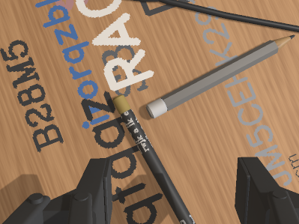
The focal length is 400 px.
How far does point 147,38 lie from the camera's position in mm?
233

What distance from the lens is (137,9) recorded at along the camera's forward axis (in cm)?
23.4

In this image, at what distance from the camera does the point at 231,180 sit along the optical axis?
228 mm

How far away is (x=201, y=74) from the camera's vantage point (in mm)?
234

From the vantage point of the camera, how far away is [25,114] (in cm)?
22.1

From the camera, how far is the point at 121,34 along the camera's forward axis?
0.759 ft

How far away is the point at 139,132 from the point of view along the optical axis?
218 mm
